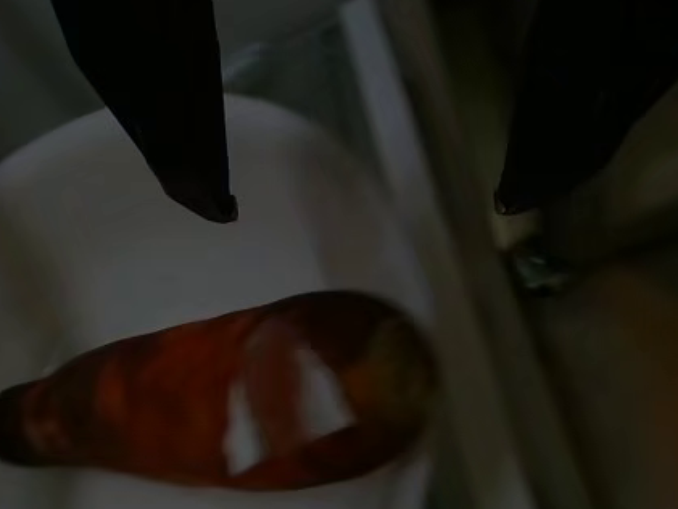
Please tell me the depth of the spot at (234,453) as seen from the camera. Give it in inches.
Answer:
Roughly 5.3 inches
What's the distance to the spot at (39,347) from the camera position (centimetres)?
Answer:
Roughly 21.3 centimetres
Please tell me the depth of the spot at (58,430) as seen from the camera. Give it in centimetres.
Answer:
Roughly 16.9 centimetres
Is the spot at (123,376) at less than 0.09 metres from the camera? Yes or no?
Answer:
No
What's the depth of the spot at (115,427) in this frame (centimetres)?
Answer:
Roughly 16.0 centimetres
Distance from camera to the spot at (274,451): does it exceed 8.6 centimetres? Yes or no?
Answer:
Yes
